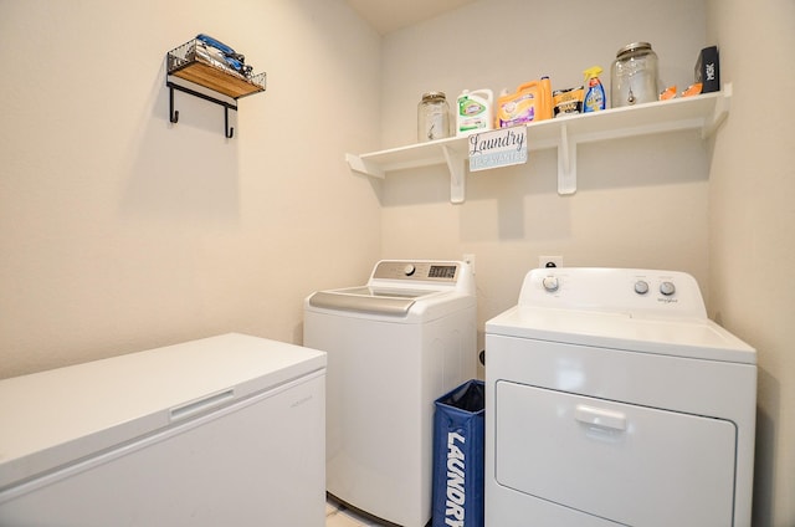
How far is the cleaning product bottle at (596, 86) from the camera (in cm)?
150.3
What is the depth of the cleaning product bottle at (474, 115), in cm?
172.0
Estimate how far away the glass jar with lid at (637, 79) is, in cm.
142.7
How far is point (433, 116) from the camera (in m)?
1.911
